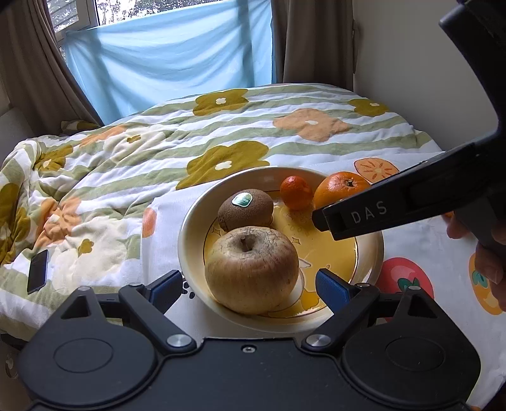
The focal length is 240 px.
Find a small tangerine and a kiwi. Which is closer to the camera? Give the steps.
Small tangerine: pixel (296, 193), depth ~ 24.9 cm
Kiwi: pixel (245, 210), depth ~ 22.5 cm
Depths: 22.5 < 24.9
Closer: kiwi
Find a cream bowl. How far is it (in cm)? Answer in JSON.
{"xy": [190, 221], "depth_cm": 23.3}
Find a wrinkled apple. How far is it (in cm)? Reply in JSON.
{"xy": [251, 269], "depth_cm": 15.2}
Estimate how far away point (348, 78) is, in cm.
122.3
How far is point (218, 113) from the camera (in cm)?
93.0
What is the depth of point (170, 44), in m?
1.046
